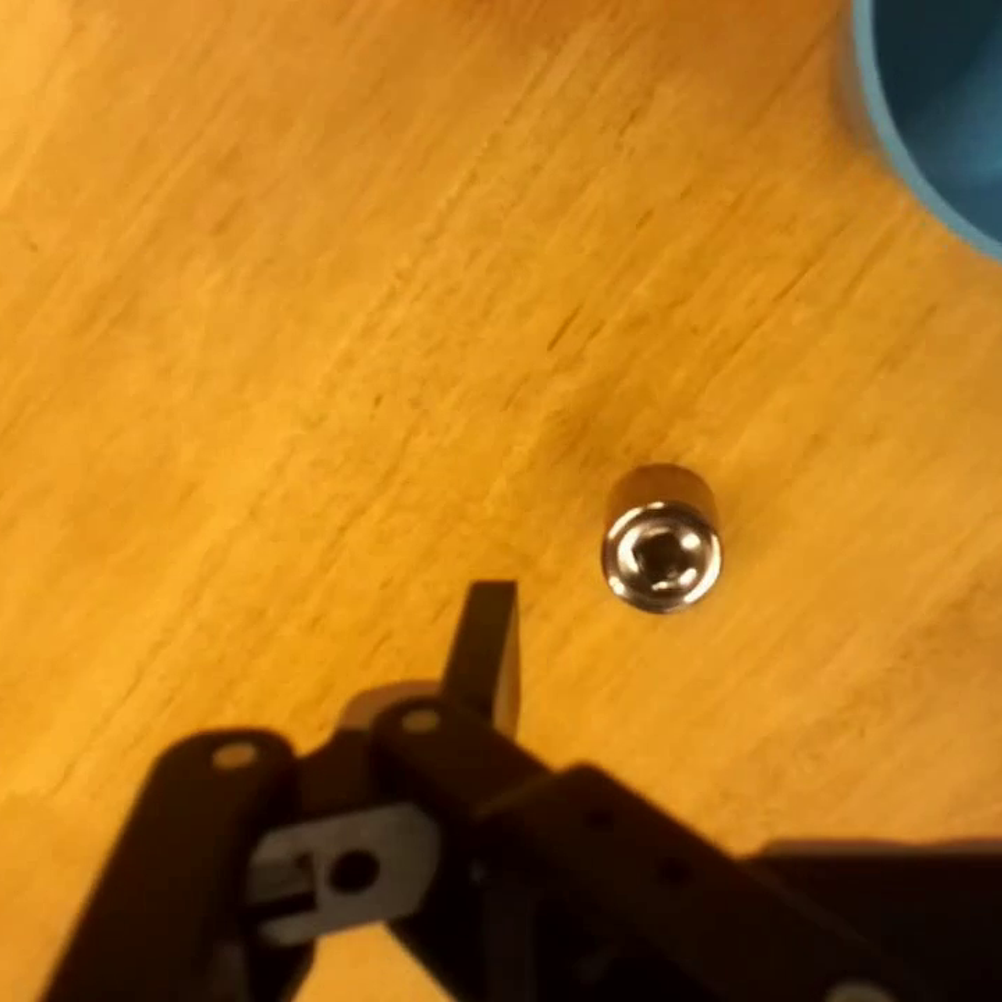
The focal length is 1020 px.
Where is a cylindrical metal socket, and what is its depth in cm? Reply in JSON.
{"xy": [660, 540], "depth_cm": 22.0}
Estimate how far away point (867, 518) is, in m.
0.246
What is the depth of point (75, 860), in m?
0.297
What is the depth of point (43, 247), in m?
0.239
